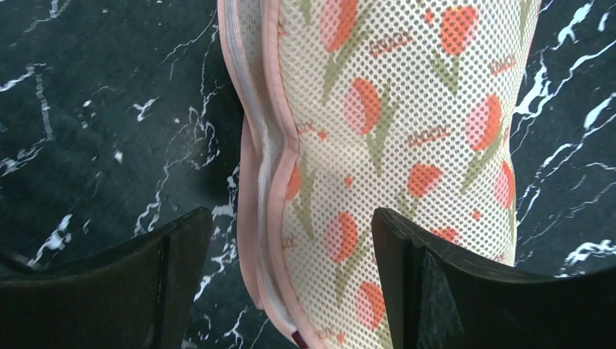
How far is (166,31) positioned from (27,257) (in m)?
0.173

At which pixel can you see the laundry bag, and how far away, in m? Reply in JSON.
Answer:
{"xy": [393, 109], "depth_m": 0.169}

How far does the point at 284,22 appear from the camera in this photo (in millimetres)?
130

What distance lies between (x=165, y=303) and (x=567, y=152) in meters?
0.294

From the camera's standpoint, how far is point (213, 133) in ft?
0.654

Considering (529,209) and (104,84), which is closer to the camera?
(104,84)

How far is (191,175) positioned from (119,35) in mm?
89

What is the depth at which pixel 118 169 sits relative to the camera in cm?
19.7

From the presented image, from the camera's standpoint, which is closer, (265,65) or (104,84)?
(265,65)

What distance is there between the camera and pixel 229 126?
200 mm

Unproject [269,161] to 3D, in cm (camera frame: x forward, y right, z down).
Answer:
(18.5, -2.3, -0.9)

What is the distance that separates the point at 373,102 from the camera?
167mm

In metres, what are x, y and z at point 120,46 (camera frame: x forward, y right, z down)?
(0.177, -0.106, -0.075)

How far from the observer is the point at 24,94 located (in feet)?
0.581

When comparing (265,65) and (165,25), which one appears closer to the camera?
(265,65)

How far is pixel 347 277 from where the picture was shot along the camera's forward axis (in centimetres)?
18.5

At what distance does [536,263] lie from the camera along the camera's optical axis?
0.273 m

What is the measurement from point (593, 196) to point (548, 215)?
42 mm

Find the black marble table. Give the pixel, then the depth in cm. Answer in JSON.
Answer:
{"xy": [94, 109], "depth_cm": 18.5}
